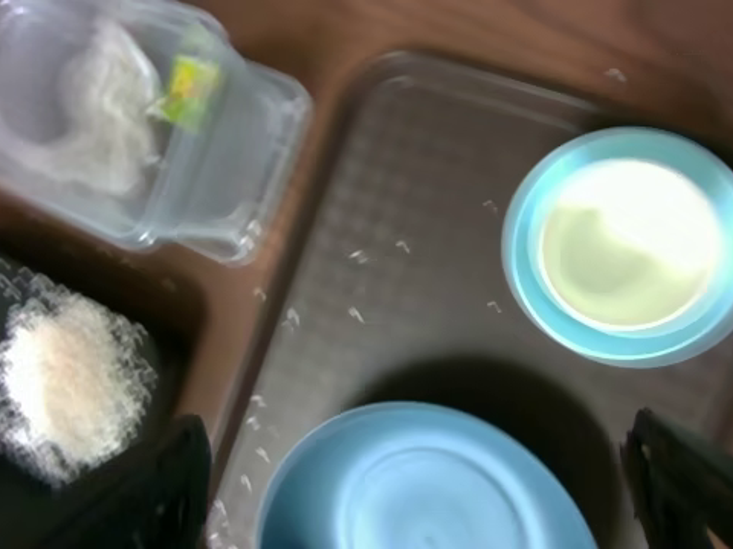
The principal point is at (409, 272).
Q1. From the gripper's fingertips, what is the position of the white cup, in inches? Axes: x forward, y left, z up.
A1. [7.7, -5.1, 2.0]

